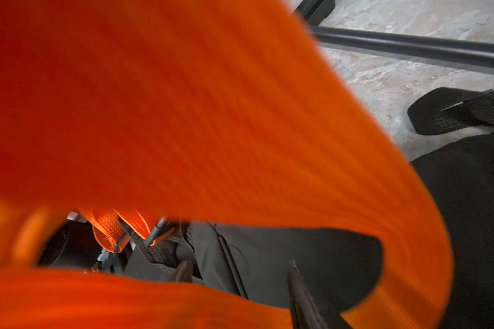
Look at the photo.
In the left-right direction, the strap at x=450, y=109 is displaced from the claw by 8.7 inches right.
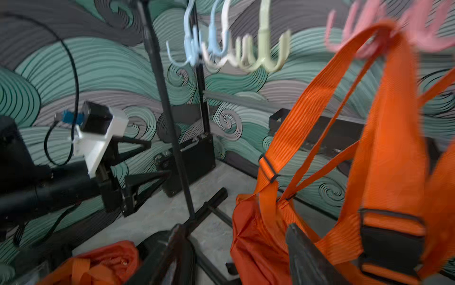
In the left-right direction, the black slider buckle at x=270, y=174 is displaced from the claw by 2.4 inches right.
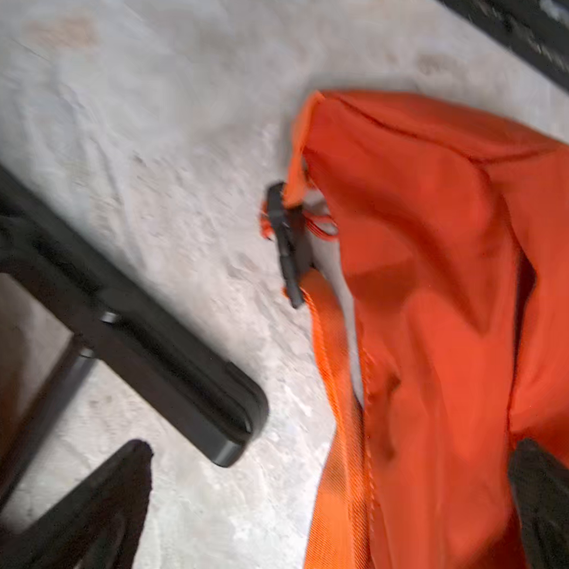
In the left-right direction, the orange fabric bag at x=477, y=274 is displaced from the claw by 2.9 inches right.
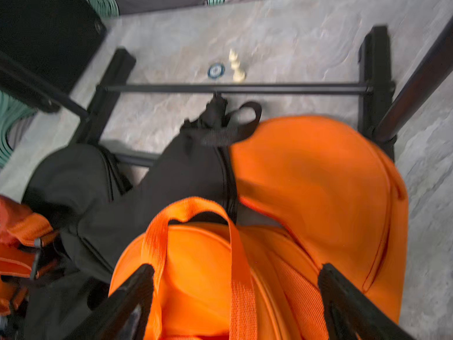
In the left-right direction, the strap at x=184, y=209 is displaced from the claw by 2.1 inches left.
